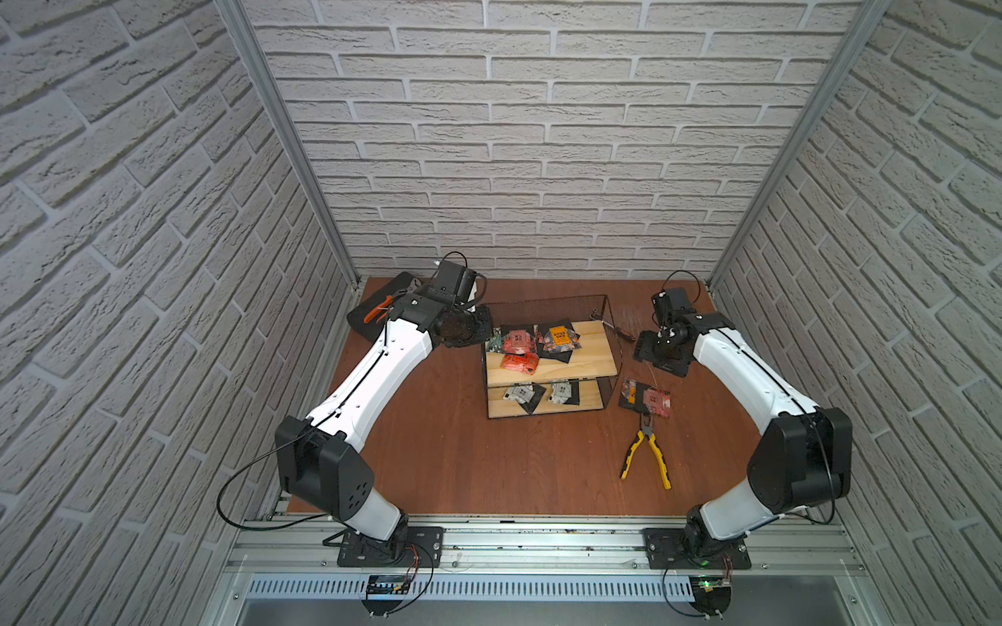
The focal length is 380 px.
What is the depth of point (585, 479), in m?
0.84
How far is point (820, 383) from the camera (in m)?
0.83
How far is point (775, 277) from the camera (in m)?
0.98
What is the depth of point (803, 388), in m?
0.88
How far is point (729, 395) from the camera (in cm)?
97.9
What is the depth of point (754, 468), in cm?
49.4
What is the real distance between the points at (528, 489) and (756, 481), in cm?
47.6
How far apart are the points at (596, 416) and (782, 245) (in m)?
0.64
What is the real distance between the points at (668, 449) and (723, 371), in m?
0.40
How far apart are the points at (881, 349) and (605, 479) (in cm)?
57.8
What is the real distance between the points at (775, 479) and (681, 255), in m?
0.86
